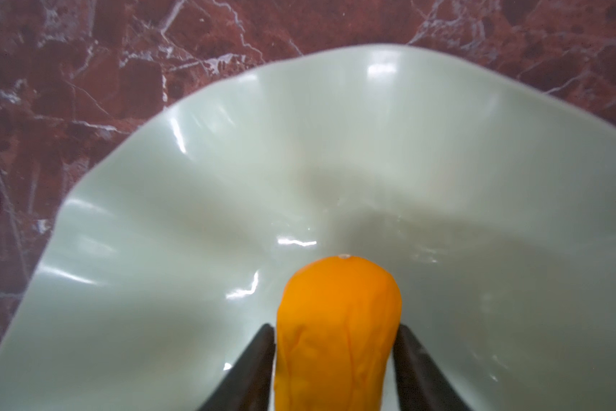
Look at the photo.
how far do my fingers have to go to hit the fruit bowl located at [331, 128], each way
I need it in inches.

right: 0.1 / up: 2.7 / forward: 0.9

